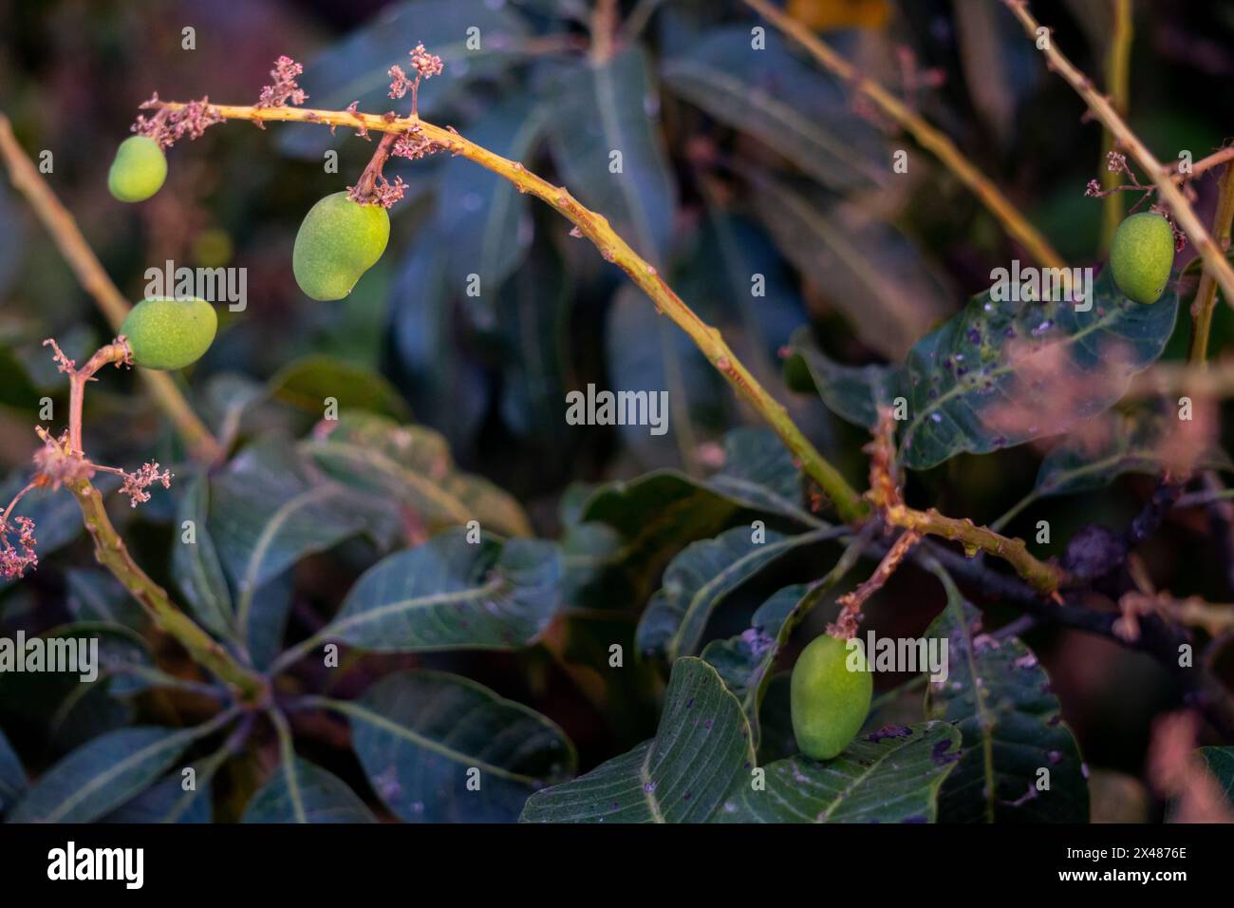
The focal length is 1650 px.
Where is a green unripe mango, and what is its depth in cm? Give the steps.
Location: (828, 697)
Endpoints: (822, 759), (834, 637)
Span in pixels = √((834 − 822)² + (759 − 637)²) = 123 px
Physical span ≈ 4.8 cm
Depth = focal length × physical span ÷ span in pixels = 1650 × 4.8 ÷ 123 = 64.4 cm
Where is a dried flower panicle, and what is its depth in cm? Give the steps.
Location: (176, 122)
Endpoints: (132, 126), (221, 116)
Span in pixels = √((221 − 132)² + (126 − 116)²) = 90 px
Physical span ≈ 3.4 cm
Depth = focal length × physical span ÷ span in pixels = 1650 × 3.4 ÷ 90 = 62.3 cm
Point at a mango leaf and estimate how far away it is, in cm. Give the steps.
Location: (1000, 373)
Endpoints: (834, 410), (1168, 332)
Span in pixels = √((1168 − 834)² + (410 − 332)²) = 343 px
Physical span ≈ 14.9 cm
Depth = focal length × physical span ÷ span in pixels = 1650 × 14.9 ÷ 343 = 71.7 cm
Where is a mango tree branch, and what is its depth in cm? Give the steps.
Location: (609, 255)
Endpoints: (160, 102), (862, 501)
Span in pixels = √((862 − 160)² + (501 − 102)²) = 807 px
Physical span ≈ 31.9 cm
Depth = focal length × physical span ÷ span in pixels = 1650 × 31.9 ÷ 807 = 65.2 cm
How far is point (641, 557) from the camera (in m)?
0.838
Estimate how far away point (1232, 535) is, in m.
0.801
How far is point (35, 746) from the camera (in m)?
0.851
